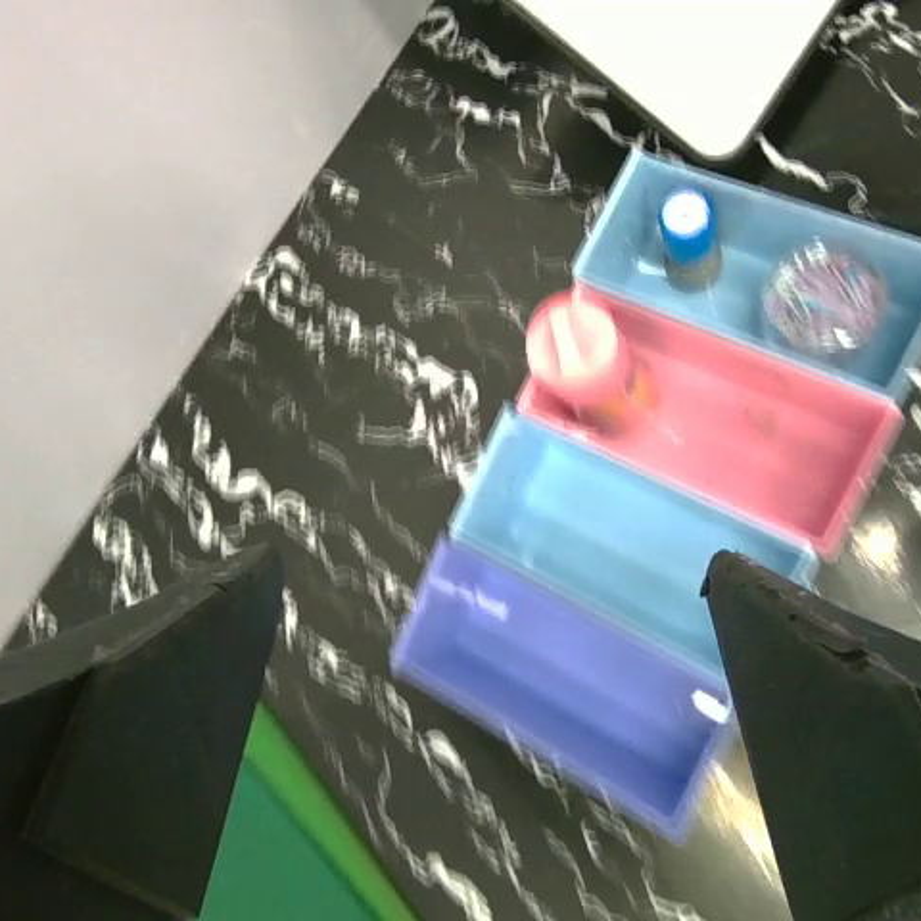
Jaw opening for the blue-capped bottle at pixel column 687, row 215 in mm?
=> About 27 millimetres.
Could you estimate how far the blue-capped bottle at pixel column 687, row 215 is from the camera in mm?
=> The camera is 382 millimetres from the blue-capped bottle at pixel column 687, row 215.
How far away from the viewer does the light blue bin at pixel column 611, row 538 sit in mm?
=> 438 millimetres.
